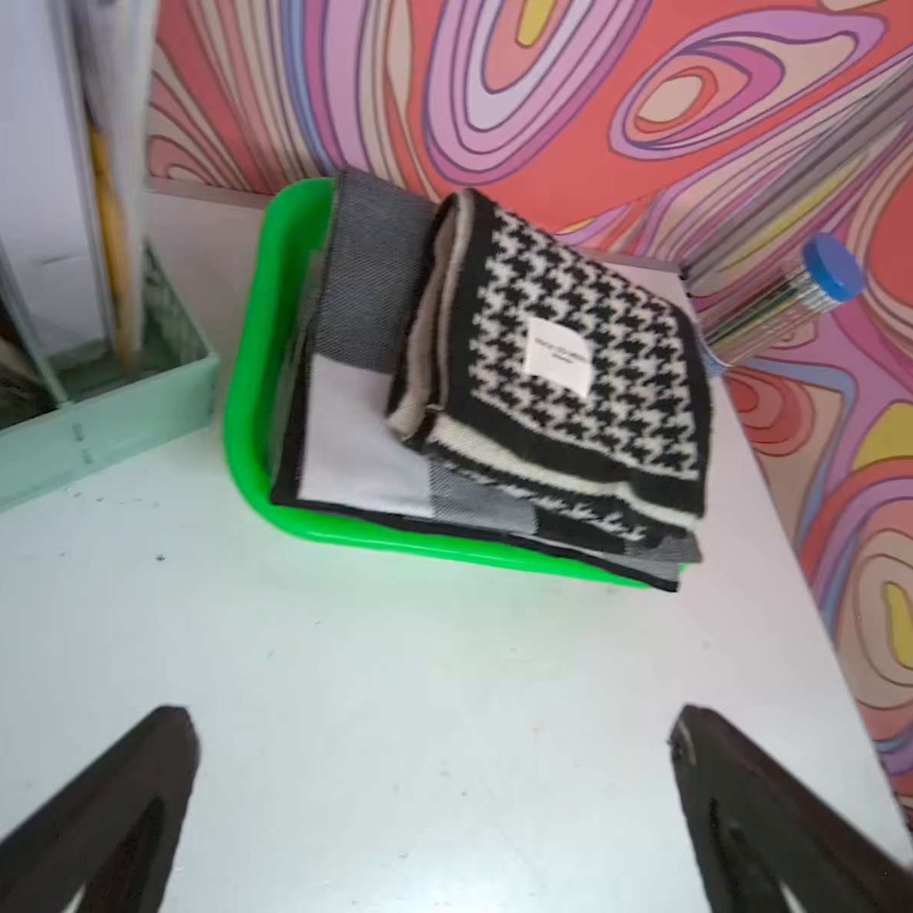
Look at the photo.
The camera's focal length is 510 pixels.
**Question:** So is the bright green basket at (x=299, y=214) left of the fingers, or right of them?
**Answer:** Left, that's it.

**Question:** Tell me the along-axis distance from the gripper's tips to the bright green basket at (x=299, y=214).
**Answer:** Around 0.345 metres to go.

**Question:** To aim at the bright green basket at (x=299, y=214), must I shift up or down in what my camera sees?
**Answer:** Camera frame says up.

